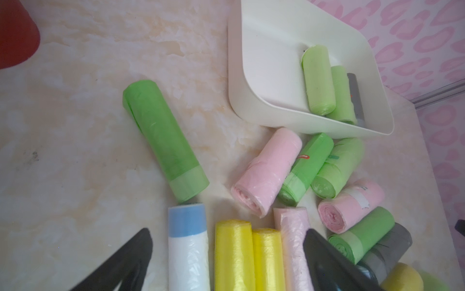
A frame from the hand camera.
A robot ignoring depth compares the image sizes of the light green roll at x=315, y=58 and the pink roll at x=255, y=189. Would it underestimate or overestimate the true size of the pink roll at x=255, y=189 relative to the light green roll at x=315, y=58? overestimate
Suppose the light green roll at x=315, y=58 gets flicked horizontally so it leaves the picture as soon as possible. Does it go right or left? right
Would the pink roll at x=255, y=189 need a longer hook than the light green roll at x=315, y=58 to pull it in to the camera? no
